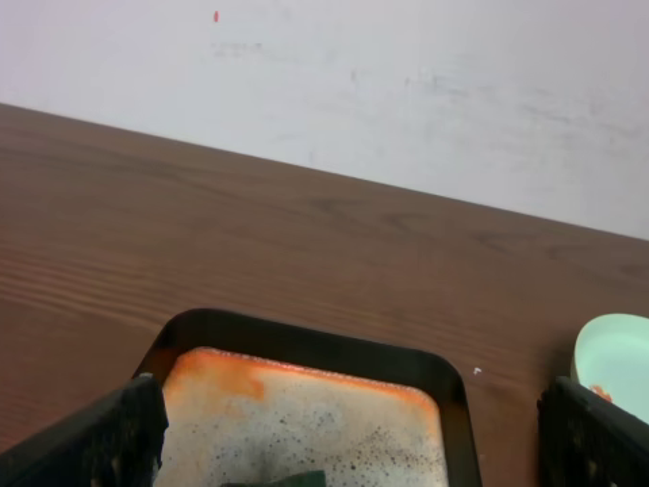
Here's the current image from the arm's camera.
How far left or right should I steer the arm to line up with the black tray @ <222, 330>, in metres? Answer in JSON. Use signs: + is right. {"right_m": -0.086}
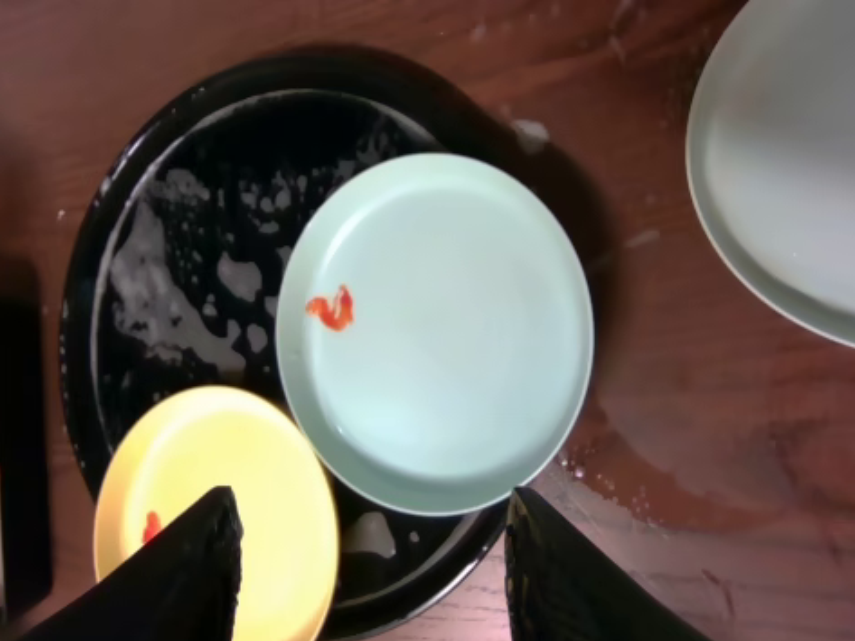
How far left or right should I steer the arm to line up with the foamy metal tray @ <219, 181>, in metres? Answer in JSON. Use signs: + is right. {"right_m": -0.102}
